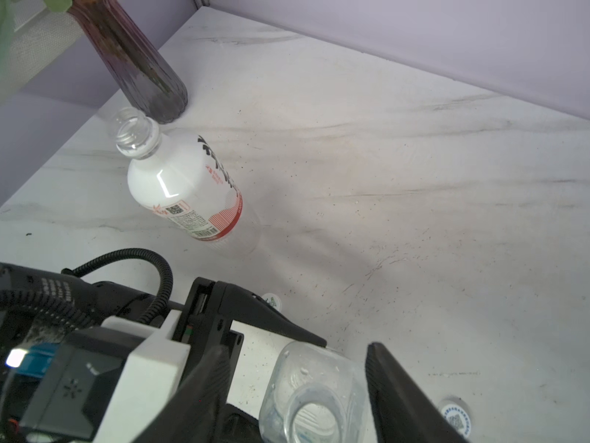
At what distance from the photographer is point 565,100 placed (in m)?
0.382

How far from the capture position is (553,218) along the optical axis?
1.055 ft

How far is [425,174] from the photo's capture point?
14.52 inches

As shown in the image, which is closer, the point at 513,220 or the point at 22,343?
the point at 22,343

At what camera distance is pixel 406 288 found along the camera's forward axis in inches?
12.52

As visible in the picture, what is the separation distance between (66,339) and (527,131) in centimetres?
54.4

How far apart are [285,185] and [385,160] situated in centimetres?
16.1

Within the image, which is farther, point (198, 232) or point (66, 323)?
point (198, 232)

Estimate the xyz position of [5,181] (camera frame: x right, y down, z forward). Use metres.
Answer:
(-0.566, -0.072, 0.483)

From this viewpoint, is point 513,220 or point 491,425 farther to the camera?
point 513,220

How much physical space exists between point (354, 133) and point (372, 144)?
0.035 metres

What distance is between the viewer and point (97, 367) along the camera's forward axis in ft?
0.311

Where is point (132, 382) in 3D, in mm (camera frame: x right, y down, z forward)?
(-62, 57, 96)

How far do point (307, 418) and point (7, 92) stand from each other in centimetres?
54.4

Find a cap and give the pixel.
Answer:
(457, 420)

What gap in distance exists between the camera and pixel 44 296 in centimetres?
14.9

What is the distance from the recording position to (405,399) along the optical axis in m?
0.067

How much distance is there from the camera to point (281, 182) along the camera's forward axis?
0.399 meters
